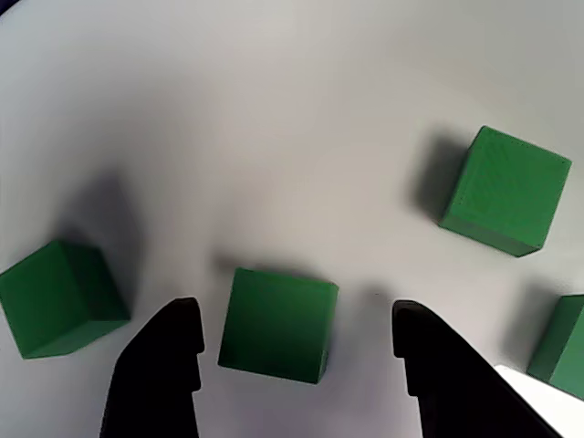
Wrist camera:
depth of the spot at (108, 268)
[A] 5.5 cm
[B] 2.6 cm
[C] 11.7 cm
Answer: C
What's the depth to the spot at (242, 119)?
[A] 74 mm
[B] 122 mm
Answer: B
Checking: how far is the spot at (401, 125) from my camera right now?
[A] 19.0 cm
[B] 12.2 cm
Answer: B
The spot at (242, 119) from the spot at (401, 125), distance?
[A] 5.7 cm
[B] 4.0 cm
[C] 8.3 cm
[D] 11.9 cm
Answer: B
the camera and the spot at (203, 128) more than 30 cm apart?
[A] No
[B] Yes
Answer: A
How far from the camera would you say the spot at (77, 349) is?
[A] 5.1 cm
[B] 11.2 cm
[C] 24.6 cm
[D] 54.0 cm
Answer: B
